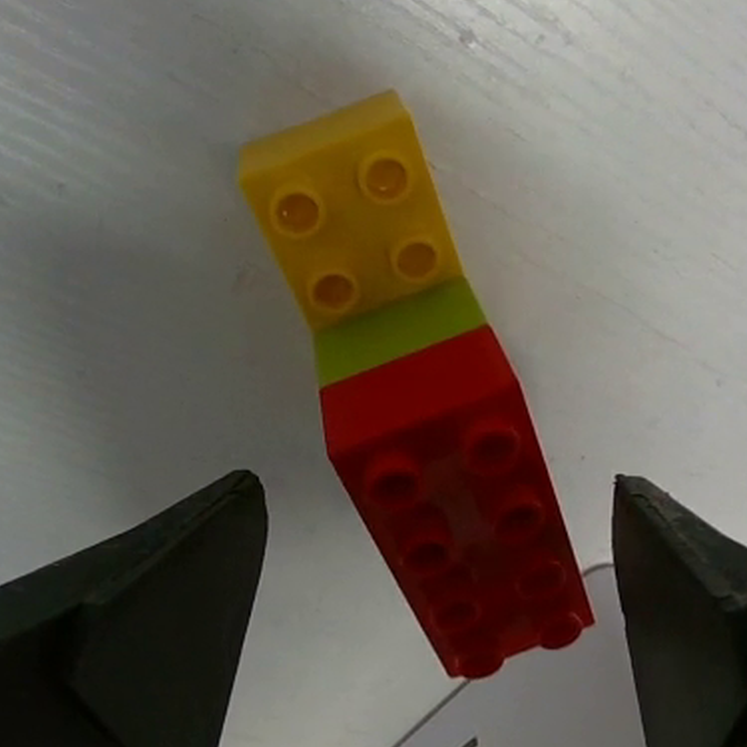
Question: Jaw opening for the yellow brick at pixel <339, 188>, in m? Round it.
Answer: 0.03 m

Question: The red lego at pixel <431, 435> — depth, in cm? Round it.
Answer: 12 cm

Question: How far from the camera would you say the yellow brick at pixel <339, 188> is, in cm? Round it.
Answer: 13 cm

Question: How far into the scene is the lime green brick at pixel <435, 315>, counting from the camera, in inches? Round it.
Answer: 6 in

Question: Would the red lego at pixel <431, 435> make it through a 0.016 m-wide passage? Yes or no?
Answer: No

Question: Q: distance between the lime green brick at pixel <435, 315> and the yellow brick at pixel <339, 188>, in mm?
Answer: 28 mm

